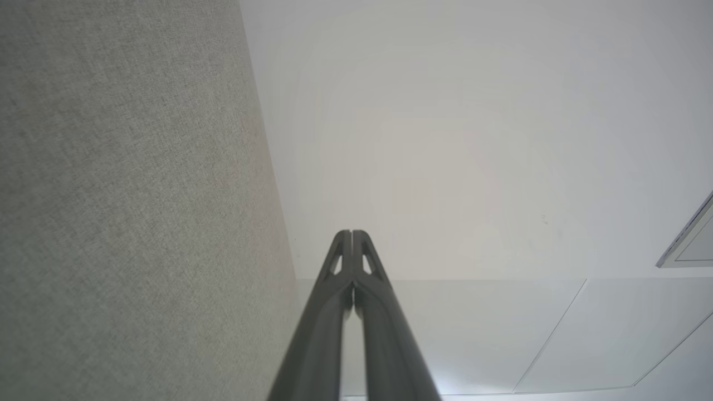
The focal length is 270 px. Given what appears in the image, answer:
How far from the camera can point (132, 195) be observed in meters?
0.153

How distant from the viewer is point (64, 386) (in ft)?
0.378

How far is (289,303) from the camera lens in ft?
1.626

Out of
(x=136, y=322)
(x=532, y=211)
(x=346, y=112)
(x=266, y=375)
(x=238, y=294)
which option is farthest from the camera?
(x=532, y=211)

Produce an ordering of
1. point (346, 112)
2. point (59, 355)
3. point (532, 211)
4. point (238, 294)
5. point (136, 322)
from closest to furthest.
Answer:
1. point (59, 355)
2. point (136, 322)
3. point (238, 294)
4. point (346, 112)
5. point (532, 211)

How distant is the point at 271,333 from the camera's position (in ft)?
1.253

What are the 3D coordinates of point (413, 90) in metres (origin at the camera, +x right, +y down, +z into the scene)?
(0.110, -0.247, 0.552)

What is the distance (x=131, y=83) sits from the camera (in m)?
0.152

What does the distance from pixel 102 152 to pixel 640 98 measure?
85.9cm

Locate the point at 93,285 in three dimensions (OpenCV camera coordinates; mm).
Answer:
(-133, 36, 130)

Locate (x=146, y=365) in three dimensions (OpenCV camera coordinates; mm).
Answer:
(-131, 94, 162)

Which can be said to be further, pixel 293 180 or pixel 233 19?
pixel 293 180

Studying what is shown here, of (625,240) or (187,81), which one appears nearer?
(187,81)

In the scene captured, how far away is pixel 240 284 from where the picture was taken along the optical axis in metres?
0.288

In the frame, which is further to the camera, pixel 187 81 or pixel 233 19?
pixel 233 19

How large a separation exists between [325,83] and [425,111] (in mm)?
216

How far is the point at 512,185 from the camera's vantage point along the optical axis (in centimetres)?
66.6

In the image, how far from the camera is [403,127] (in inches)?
23.41

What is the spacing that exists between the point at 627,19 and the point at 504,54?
0.734 ft

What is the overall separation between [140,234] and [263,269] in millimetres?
207

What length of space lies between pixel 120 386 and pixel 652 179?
100.6 cm

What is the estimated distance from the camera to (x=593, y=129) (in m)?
0.587

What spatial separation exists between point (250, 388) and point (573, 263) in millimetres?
909
